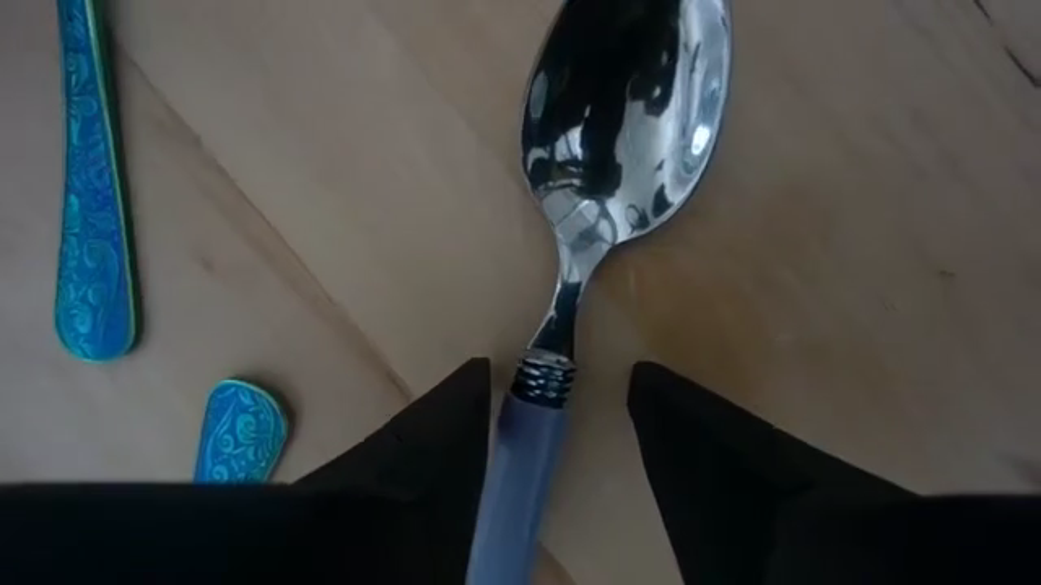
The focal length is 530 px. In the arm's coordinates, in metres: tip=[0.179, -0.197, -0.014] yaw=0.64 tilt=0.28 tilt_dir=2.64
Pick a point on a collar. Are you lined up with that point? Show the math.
Collar: pixel (545, 379)
Going straight down, the gripper lands at: (572, 389)
Gap right in the image ≈ -0.005 m
Gap up in the image ≈ 0.004 m
Image right, in the arm's axes = (cos(yaw), sin(yaw)) = (cos(0.64), sin(0.64)) = (0.802, 0.597)
Image up, in the arm's axes = (-sin(yaw), cos(yaw)) = (-0.597, 0.802)
Move = gap right × image right + gap up × image up = -0.005 × (0.802, 0.597) + 0.004 × (-0.597, 0.802) = (-0.006, 0.000) m
Goal = tip + move = (0.179, -0.197) + (-0.006, 0.000) = (0.173, -0.197) m
Length of the move = √((-0.006)² + 0.000²) = 0.006 m
Lined up (within 0.02 m)? 0.006 < 0.02, so yes
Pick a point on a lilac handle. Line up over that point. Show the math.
Lilac handle: pixel (519, 486)
Going straight down, the gripper lands at: (572, 389)
Gap right in the image ≈ -0.010 m
Gap up in the image ≈ -0.020 m
Image right, in the arm's axes = (cos(yaw), sin(yaw)) = (cos(0.64), sin(0.64)) = (0.802, 0.597)
Image up, in the arm's axes = (-sin(yaw), cos(yaw)) = (-0.597, 0.802)
Move = gap right × image right + gap up × image up = -0.010 × (0.802, 0.597) + (-0.020) × (-0.597, 0.802) = (0.004, -0.022) m
Goal = tip + move = (0.179, -0.197) + (0.004, -0.022) = (0.183, -0.219) m
Length of the move = √(0.004² + (-0.022)²) = 0.022 m
Lined up already (within 0.02 m)? 0.022 ≥ 0.02, so no
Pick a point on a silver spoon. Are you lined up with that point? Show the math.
Silver spoon: pixel (627, 112)
Going straight down, the gripper lands at: (572, 389)
Gap right in the image ≈ 0.010 m
Gap up in the image ≈ 0.054 m
Image right, in the arm's axes = (cos(yaw), sin(yaw)) = (cos(0.64), sin(0.64)) = (0.802, 0.597)
Image up, in the arm's axes = (-sin(yaw), cos(yaw)) = (-0.597, 0.802)
Move = gap right × image right + gap up × image up = 0.010 × (0.802, 0.597) + 0.054 × (-0.597, 0.802) = (-0.024, 0.049) m
Goal = tip + move = (0.179, -0.197) + (-0.024, 0.049) = (0.155, -0.148) m
Length of the move = √((-0.024)² + 0.049²) = 0.055 m
Lined up (within 0.02 m)? 0.055 ≥ 0.02, so no
